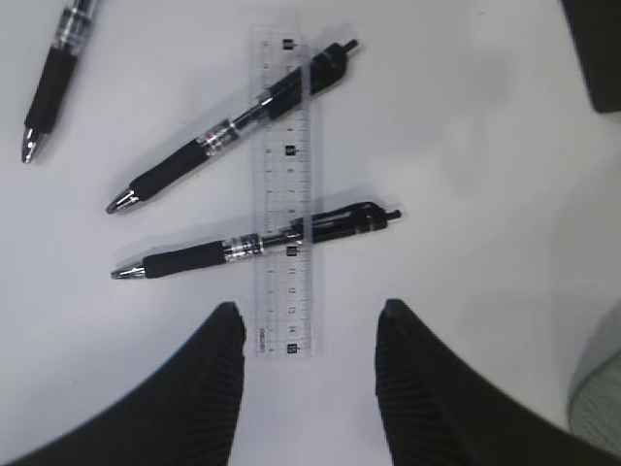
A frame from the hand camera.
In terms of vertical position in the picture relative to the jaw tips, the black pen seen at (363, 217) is further up.
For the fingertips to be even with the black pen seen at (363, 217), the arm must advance 12.1 centimetres.
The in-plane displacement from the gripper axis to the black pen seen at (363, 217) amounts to 3.1 centimetres right and 2.9 centimetres down.
